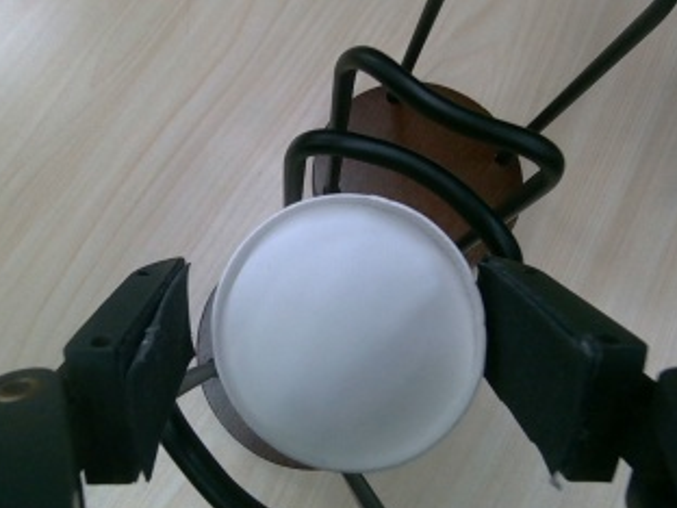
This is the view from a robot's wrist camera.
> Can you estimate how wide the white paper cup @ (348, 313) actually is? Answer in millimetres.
Approximately 47 mm
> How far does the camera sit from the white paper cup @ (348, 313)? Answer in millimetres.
Approximately 83 mm
